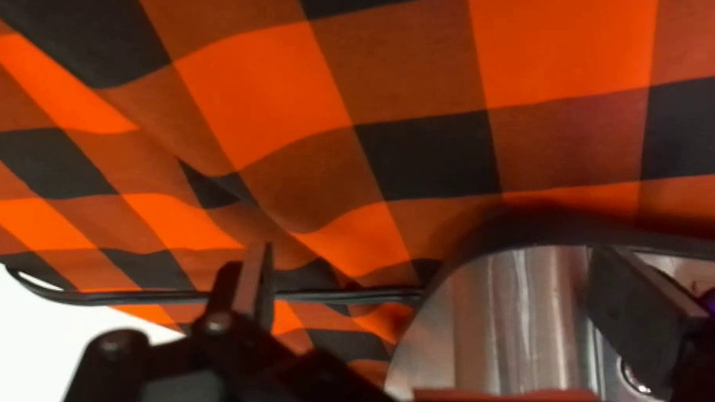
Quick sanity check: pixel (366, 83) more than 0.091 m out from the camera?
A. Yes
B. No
A.

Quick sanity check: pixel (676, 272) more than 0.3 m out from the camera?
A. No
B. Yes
A.

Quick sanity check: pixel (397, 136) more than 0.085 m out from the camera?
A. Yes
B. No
A.

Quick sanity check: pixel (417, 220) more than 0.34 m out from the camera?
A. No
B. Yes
A.

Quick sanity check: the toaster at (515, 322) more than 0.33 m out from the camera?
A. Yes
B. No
B.

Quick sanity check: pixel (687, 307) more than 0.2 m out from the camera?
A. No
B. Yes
A.

